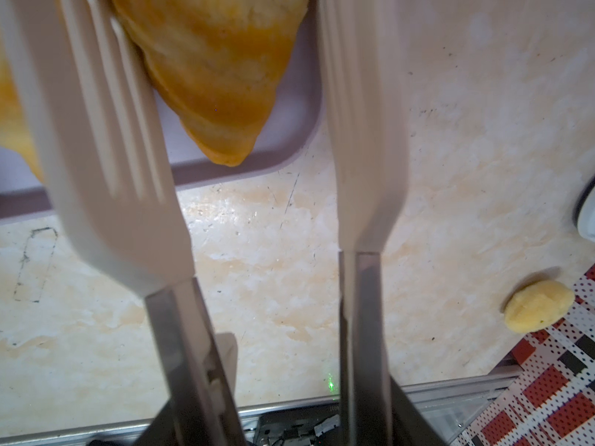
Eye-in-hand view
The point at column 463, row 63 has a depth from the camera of 0.14 m.
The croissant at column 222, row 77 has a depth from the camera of 0.08 m.
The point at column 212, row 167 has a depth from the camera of 0.13 m.
